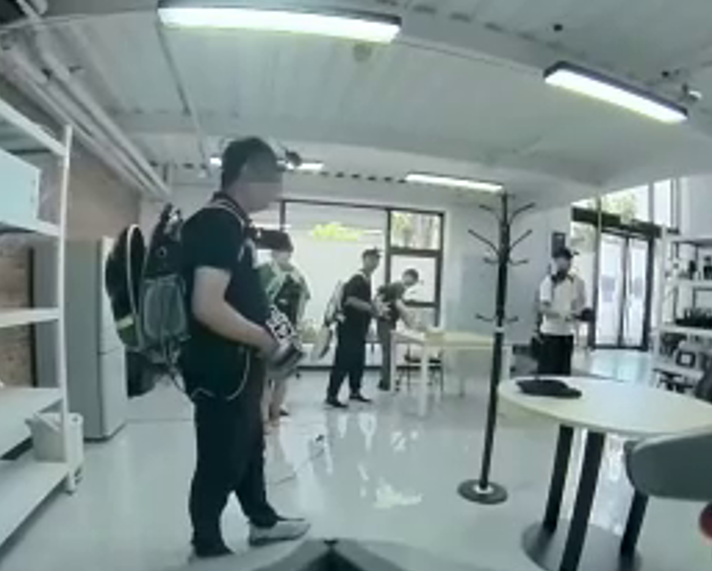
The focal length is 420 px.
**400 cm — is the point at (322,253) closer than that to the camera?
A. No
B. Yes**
A.

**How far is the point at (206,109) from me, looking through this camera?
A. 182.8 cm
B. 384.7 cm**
B.

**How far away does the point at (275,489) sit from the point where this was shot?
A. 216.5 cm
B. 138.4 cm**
A.

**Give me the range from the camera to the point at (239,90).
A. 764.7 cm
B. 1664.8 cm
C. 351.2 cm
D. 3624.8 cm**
C.

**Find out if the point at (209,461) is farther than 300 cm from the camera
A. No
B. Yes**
A.

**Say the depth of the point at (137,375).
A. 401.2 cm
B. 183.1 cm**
A.

